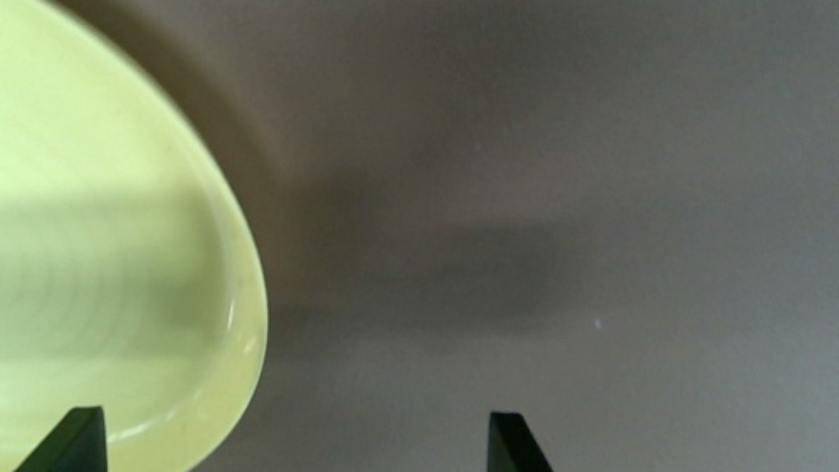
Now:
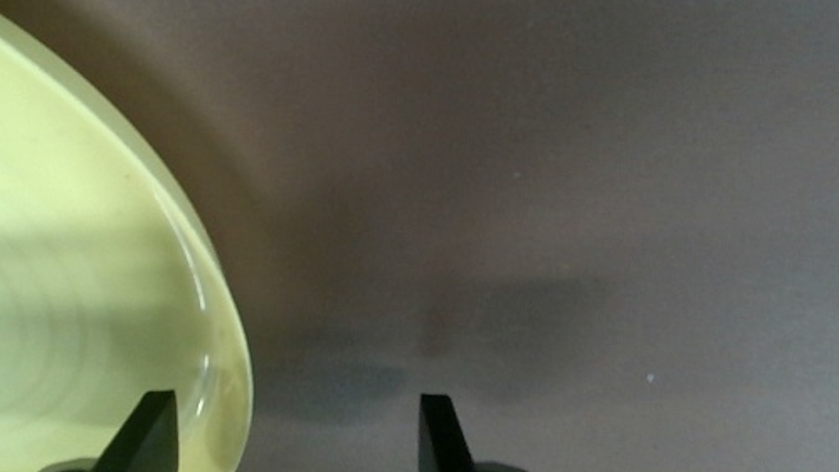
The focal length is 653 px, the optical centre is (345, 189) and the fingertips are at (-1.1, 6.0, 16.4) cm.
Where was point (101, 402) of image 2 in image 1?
[138, 347]
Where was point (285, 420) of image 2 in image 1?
[294, 362]
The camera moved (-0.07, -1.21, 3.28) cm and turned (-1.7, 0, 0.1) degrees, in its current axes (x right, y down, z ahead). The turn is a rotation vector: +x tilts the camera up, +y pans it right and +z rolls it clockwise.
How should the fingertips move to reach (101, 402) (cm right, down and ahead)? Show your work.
Same point in image 1: (138, 347)
Lens distortion: small
Corrected for the turn = (138, 347) rotated by (1.7, 0, -0.1) degrees = (140, 327)
Parallax in y = 327 - 402 = -75 px
Pixels from centre = 327 - 189 = 138 px
Depth = (focal length * move down - pixels from centre * move ahead) / parallax = (653 * (-1.21) - 138 * 3.28) / (-75) = (-790.13 - 452.64) / (-75) = -1242.77 / (-75) = 16.6 cm
Right of the camera = (x - centre x) * depth / focal length = (101 - 345) * 16.6 / 653 = -6.2 cm
Down from the camera = (y - centre y) * depth / focal length = (402 - 189) * 16.6 / 653 = 5.4 cm
Offset = (right, down, depth) - fingertips = (-6.2, 5.4, 16.6) - (-1.1, 6.0, 16.4) = (-5.1, -0.6, 0.2) cm
Between the fingers? no
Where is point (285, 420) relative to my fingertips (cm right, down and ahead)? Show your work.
Same point in image 1: (294, 362)
Lens distortion: small
Corrected for the turn = (294, 362) rotated by (1.7, 0, -0.1) degrees = (295, 342)
Parallax in y = 342 - 420 = -78 px
Pixels from centre = 342 - 189 = 153 px
Depth = (focal length * move down - pixels from centre * move ahead) / parallax = (653 * (-1.21) - 153 * 3.28) / (-78) = (-790.13 - 501.84) / (-78) = -1291.97 / (-78) = 16.6 cm
Right of the camera = (x - centre x) * depth / focal length = (285 - 345) * 16.6 / 653 = -1.5 cm
Down from the camera = (y - centre y) * depth / focal length = (420 - 189) * 16.6 / 653 = 5.9 cm
Offset = (right, down, depth) - fingertips = (-1.5, 5.9, 16.6) - (-1.1, 6.0, 16.4) = (-0.4, -0.1, 0.2) cm
Between the fingers? yes
